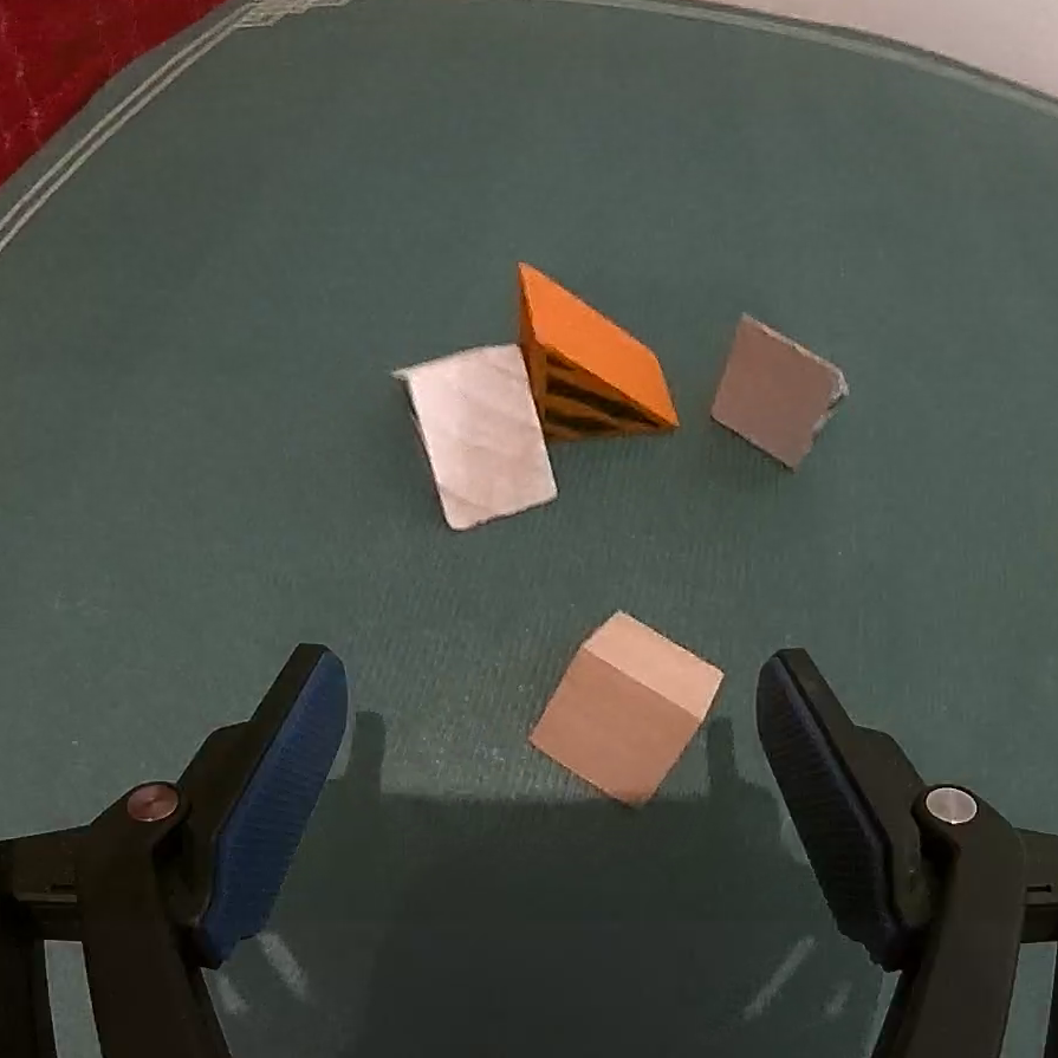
Input: To put a marker next to the grey-white wedge seen at (773, 394) on the side farthest from the orange striped wedge seen at (588, 374), should it go on the left or right of the grey-white wedge seen at (773, 394) in the photo?
A) left B) right
Output: B) right
Input: Printed on a clear overhead transparency and flipped over, which side of the grey-white wedge seen at (773, 394) would the white block seen at (481, 439) show up on, right or left?
A) right B) left
Output: A) right
